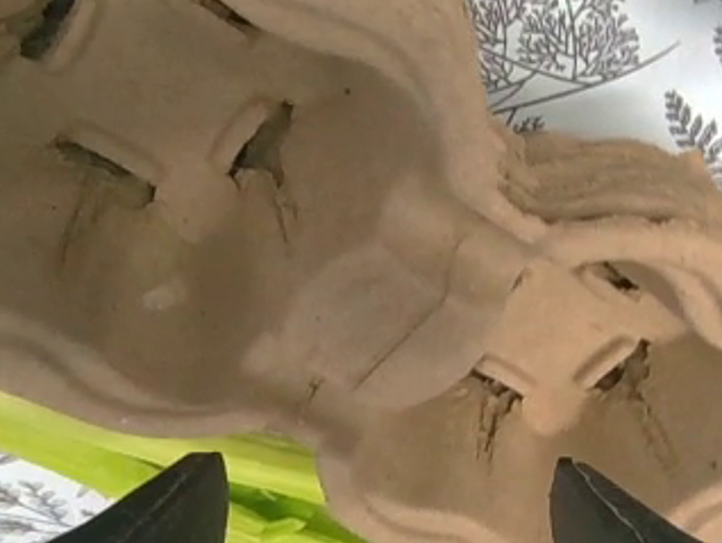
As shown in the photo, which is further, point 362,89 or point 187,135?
point 187,135

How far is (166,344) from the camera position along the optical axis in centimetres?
18.3

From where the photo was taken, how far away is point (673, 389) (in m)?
0.216

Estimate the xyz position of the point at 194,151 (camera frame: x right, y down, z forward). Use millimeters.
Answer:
(-34, -24, 189)

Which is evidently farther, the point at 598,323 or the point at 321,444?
the point at 598,323

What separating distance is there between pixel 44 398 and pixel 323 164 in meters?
0.069

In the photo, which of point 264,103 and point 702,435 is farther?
point 702,435

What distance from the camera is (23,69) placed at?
17.5 centimetres

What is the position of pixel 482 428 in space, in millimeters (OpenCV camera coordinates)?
(31, 40, 222)

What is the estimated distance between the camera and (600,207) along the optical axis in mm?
160

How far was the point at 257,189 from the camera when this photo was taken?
0.612 feet

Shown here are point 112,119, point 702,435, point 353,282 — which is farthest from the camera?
point 702,435

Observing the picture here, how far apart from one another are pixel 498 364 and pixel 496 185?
0.269 feet

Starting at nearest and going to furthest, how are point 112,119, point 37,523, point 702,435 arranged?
point 112,119
point 702,435
point 37,523

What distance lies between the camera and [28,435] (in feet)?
0.772

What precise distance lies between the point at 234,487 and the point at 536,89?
0.460 feet

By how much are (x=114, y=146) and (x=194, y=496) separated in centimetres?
8.4

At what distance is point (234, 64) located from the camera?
178 mm

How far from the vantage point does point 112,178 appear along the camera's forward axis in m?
0.191

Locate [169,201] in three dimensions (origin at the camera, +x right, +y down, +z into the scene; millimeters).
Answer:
(-41, -15, 195)

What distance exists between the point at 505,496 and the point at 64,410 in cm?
10.6

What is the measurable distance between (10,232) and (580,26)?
131 millimetres

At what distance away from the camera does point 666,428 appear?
0.214m
